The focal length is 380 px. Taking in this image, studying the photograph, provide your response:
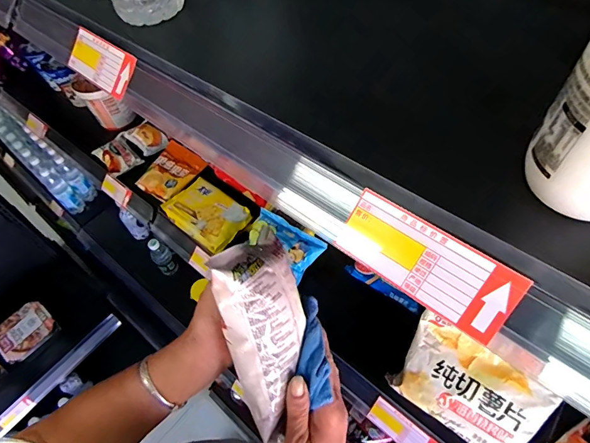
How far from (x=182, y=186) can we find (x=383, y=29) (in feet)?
1.517

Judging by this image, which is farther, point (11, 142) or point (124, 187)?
point (11, 142)

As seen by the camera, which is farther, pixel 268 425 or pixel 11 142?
pixel 11 142

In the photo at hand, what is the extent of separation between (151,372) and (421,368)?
32.7 cm

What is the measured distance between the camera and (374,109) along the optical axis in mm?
433

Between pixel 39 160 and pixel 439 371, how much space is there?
4.730 ft

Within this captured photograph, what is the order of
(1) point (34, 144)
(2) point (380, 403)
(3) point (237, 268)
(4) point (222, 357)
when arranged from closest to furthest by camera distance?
(3) point (237, 268) < (4) point (222, 357) < (2) point (380, 403) < (1) point (34, 144)

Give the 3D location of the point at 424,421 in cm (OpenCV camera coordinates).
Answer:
(18.0, 27.9, 53.7)

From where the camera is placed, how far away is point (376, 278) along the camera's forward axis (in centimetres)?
58.1

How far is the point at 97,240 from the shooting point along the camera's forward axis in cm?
144.3

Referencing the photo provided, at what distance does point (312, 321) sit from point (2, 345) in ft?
3.705

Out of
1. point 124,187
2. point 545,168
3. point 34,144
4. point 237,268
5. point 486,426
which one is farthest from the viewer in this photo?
point 34,144

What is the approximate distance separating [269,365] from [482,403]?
28.0 cm

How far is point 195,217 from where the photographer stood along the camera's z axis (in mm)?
649

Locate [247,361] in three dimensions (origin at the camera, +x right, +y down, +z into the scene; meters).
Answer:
(-0.045, 0.131, 0.355)

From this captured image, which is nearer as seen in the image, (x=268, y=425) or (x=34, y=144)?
(x=268, y=425)

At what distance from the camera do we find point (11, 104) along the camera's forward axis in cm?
146.5

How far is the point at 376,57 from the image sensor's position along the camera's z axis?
415 millimetres

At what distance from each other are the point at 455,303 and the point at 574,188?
0.076 metres

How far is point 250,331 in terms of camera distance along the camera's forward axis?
34.4 cm

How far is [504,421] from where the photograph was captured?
0.450 m

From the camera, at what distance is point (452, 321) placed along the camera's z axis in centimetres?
19.5

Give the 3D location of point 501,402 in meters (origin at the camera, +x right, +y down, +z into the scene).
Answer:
(0.240, 0.211, 0.452)
